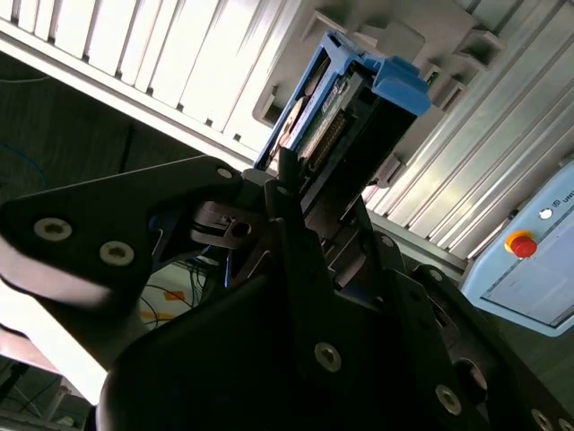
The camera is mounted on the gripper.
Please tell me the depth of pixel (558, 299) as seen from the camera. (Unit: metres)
About 0.548 m

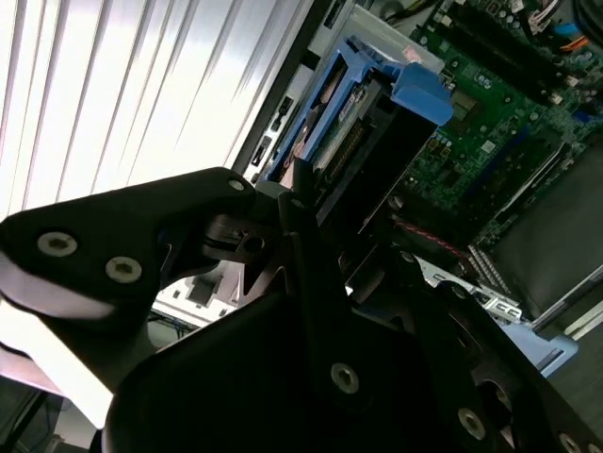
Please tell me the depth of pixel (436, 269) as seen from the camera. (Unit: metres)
About 0.334 m

